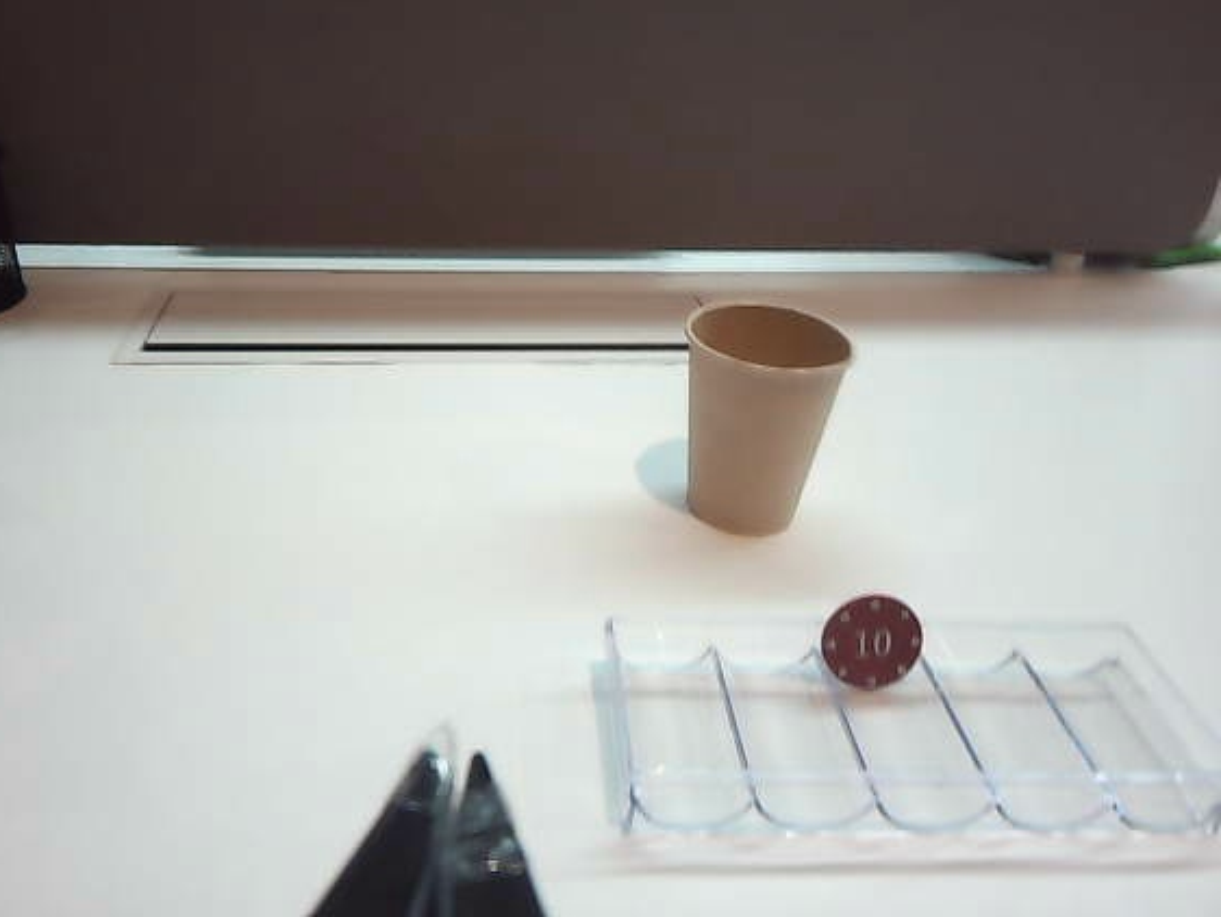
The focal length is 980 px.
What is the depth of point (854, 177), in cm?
73.2
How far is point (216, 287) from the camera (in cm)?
70.1
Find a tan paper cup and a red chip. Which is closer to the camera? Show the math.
Tan paper cup: pixel (794, 379), depth ≈ 42.1 cm
Red chip: pixel (870, 639), depth ≈ 36.7 cm
Depths: 36.7 < 42.1
Closer to the camera: red chip
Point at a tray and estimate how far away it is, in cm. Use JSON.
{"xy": [1039, 731], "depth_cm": 36.1}
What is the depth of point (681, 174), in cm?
71.7
